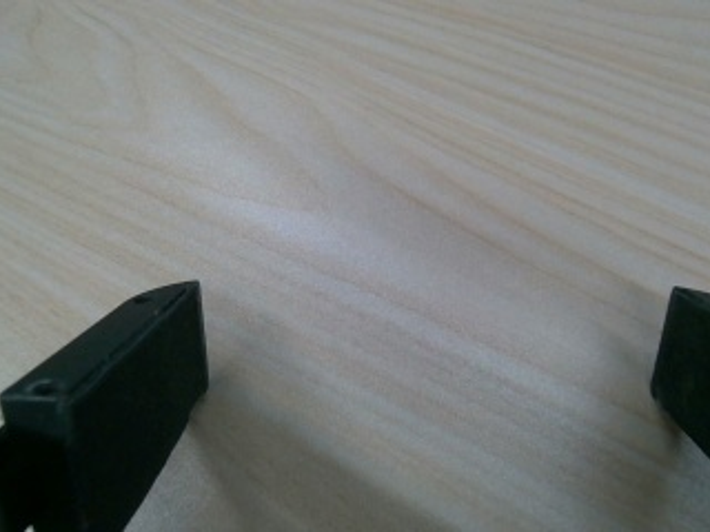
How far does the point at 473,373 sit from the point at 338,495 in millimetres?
35

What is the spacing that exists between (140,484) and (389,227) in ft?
0.239

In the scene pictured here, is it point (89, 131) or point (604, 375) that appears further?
point (89, 131)

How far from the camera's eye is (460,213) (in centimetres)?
11.6

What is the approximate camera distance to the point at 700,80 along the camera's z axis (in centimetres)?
13.3

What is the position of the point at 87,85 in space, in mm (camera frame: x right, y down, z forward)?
(-77, -52, 142)

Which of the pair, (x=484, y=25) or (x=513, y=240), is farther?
(x=484, y=25)

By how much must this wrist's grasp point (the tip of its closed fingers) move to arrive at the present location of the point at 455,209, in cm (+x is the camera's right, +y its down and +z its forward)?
(1.0, -2.0, 0.5)

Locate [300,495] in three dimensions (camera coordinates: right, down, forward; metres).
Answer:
(-0.010, 0.043, 0.090)

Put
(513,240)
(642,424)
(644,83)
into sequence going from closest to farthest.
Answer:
(642,424), (513,240), (644,83)

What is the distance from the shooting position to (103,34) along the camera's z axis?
0.152 meters

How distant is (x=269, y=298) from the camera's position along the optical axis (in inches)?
4.28

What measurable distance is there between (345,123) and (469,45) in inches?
1.89

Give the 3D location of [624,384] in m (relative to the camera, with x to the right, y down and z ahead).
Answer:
(0.055, 0.024, 0.096)

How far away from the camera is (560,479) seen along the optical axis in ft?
0.290

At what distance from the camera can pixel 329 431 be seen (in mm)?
95

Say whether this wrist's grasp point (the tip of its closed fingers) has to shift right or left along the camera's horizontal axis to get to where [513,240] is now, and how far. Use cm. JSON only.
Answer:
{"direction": "right", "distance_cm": 2.3}

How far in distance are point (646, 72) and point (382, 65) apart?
0.077 metres

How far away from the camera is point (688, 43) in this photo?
0.460 ft

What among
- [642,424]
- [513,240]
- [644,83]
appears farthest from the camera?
[644,83]

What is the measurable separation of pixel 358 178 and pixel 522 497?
0.263 ft

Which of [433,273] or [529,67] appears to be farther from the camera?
[529,67]

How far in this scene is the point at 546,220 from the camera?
11.4cm

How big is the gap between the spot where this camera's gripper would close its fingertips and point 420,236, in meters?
0.014

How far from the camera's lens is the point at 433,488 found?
0.089m

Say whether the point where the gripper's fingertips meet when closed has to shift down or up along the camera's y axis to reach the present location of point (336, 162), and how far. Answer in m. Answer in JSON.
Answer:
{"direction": "up", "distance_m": 0.033}

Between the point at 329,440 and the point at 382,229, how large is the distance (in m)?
0.049
